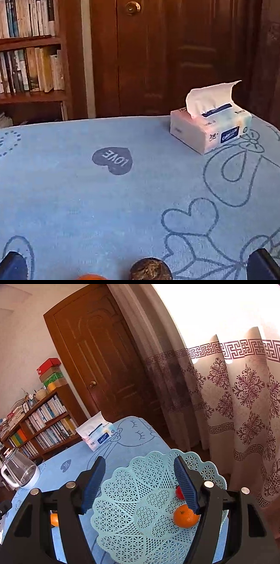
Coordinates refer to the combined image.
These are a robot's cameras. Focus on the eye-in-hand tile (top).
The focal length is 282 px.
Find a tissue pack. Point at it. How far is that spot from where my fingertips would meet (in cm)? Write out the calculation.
Where the fingertips would meet: pixel (136, 246), depth ≈ 13.1 cm
Tissue pack: pixel (211, 128), depth ≈ 44.2 cm
Forward = object depth - fingertip depth = 44.2 - 13.1 = 31.1 cm
Right of the fingertips ≈ 12.1 cm
Down from the fingertips ≈ -10.8 cm
Distance = √(forward² + right² + down²) = √(31.1² + 12.1² + (-10.8)²) = 35.1 cm
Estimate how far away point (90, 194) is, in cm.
38.0
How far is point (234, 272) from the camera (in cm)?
27.6
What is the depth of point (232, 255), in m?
0.295
